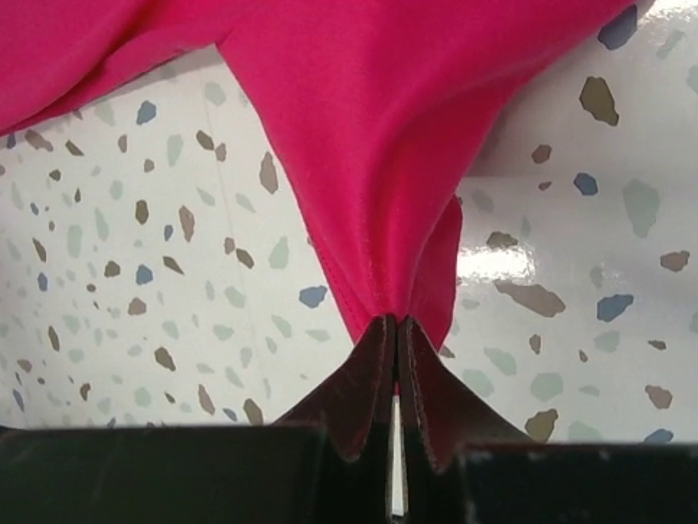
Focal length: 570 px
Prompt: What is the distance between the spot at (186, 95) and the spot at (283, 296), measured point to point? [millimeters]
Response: 120

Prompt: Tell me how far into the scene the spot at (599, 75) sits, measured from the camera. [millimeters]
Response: 196

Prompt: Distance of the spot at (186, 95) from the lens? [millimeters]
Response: 312

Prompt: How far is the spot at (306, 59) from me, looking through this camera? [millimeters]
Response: 207

